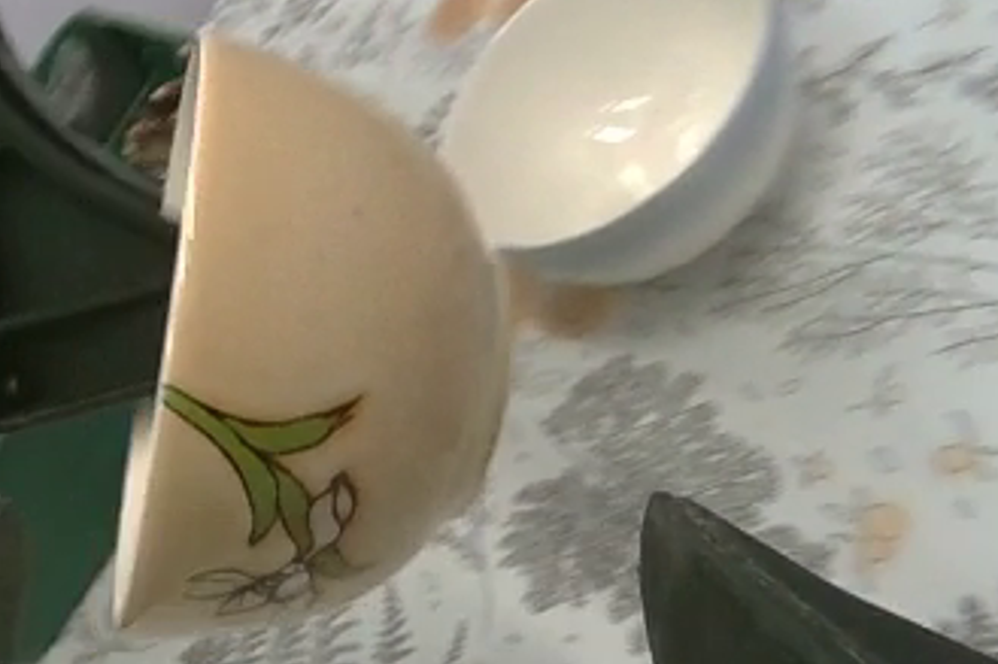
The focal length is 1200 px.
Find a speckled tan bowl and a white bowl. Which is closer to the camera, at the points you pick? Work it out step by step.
Speckled tan bowl: pixel (323, 422), depth ≈ 18.9 cm
White bowl: pixel (620, 125), depth ≈ 42.7 cm
Comparison: 18.9 < 42.7
Closer: speckled tan bowl
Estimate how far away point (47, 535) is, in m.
0.52
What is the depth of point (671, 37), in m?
0.40
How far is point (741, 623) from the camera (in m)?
0.11
